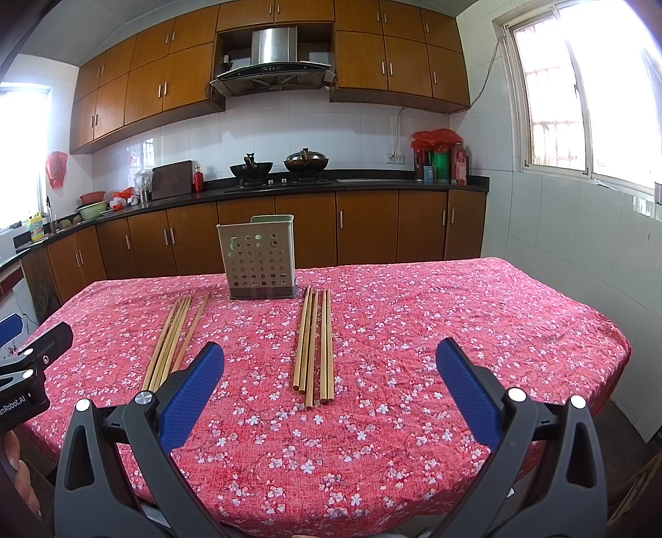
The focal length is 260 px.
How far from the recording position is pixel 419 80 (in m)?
1.496

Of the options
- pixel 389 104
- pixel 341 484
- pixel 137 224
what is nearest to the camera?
pixel 341 484

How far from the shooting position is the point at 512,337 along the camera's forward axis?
0.307 meters

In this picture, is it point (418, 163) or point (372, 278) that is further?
point (418, 163)

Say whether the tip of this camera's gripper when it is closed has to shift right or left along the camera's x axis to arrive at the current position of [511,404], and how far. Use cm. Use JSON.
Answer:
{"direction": "right", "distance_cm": 5.6}

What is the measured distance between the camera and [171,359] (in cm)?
28.7

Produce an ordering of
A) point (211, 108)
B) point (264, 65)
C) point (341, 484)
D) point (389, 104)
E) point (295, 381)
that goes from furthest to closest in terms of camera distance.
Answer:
point (389, 104)
point (211, 108)
point (264, 65)
point (295, 381)
point (341, 484)

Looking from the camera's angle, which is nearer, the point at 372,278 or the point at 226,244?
the point at 226,244

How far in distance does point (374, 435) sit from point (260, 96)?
2.327 meters

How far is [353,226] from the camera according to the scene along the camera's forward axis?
5.423 ft

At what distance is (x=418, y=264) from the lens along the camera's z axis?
631 mm

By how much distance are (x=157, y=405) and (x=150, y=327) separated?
399 millimetres

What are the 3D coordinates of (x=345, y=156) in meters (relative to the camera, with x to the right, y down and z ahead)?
(0.125, -0.953, 2.021)

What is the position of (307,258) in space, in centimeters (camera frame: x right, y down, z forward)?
(-15.5, -7.3, 169.4)

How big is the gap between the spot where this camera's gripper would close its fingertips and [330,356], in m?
0.195

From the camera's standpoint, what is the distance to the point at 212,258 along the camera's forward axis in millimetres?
1609

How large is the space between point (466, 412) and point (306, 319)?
1.090 feet

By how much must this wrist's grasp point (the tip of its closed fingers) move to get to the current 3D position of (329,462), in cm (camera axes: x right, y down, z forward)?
(-0.2, 13.3, 4.8)

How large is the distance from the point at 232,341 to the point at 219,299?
0.153 meters

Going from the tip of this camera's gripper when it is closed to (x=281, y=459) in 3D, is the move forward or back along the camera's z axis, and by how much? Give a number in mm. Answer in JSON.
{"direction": "forward", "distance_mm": 49}

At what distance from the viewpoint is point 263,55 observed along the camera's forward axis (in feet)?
4.417

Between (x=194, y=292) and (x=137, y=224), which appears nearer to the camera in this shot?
(x=194, y=292)

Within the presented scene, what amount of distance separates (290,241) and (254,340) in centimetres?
17.7

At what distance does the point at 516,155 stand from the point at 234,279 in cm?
186.4

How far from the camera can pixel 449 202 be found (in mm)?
1656

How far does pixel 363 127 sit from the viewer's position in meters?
1.944

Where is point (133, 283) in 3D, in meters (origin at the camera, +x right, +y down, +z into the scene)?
(-0.520, 0.038, 0.528)
